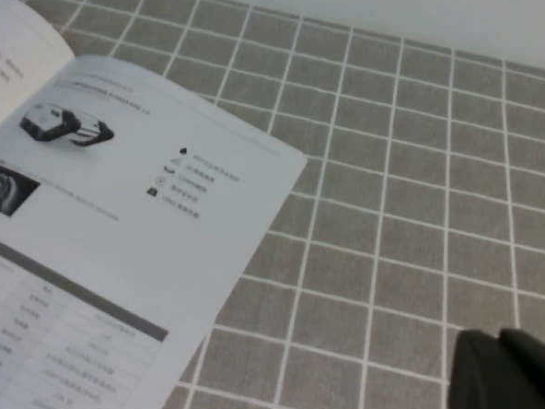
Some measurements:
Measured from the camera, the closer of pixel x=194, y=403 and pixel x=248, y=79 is pixel x=194, y=403.
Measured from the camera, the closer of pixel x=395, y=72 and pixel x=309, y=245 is pixel x=309, y=245.
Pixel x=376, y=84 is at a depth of 48.5 centimeters.
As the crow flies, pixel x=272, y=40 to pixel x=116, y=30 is 13.3 centimeters.
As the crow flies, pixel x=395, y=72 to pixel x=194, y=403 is 33.3 centimeters.
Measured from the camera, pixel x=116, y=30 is 48.2 centimeters away.
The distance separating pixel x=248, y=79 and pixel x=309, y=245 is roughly 16.6 centimeters.
